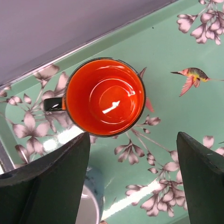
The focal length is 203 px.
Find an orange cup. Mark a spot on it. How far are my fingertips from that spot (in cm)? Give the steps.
Where the fingertips would meet: at (133, 137), depth ~ 14.9 cm
Orange cup: at (104, 96), depth ~ 29.8 cm
Forward = object depth - fingertip depth = 29.8 - 14.9 = 14.9 cm
Right of the fingertips ~ -4.4 cm
Down from the fingertips ~ -4.2 cm
Total distance = sqrt(forward**2 + right**2 + down**2) = sqrt(14.9**2 + (-4.4)**2 + (-4.2)**2) = 16.1 cm
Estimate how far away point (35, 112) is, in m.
0.30
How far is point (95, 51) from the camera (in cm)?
30.3
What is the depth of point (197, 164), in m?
0.10
